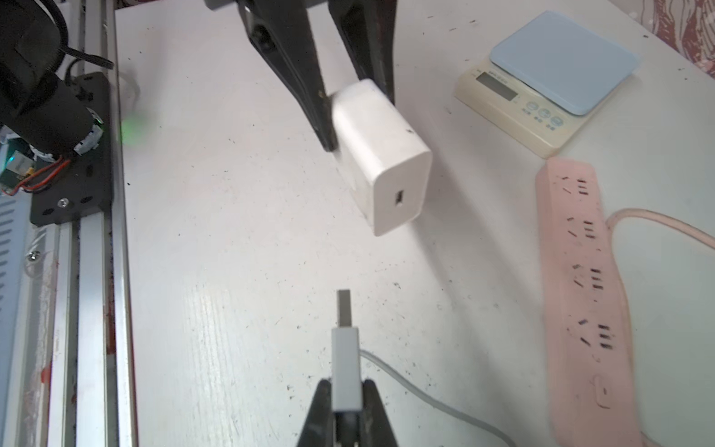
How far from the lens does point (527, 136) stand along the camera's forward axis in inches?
13.34

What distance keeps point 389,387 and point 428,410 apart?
3.2 cm

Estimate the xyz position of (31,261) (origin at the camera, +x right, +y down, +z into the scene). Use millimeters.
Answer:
(-306, 33, 271)

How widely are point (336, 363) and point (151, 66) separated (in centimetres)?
47.0

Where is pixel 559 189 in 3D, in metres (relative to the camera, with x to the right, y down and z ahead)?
(0.186, -0.029, 0.292)

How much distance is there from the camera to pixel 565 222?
27.7 centimetres

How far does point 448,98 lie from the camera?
379 millimetres

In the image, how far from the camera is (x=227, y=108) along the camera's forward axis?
0.363 metres

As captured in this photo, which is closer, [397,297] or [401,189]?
[401,189]

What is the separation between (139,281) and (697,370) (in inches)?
18.48

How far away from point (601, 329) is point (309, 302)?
225mm

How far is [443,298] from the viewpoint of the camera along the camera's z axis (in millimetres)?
271

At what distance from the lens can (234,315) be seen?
10.21 inches

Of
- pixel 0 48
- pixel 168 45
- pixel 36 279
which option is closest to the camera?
pixel 0 48

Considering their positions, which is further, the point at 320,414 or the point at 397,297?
the point at 397,297

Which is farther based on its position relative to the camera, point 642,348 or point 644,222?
point 644,222

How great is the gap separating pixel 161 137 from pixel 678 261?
1.764 feet

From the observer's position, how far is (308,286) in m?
0.272

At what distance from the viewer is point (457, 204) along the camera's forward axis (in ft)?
1.028

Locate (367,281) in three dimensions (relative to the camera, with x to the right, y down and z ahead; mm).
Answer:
(8, 48, 276)

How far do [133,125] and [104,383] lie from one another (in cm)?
26.3

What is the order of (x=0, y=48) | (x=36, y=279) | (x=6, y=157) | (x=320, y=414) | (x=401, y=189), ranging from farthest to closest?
(x=6, y=157), (x=36, y=279), (x=0, y=48), (x=401, y=189), (x=320, y=414)

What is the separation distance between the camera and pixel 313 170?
327mm
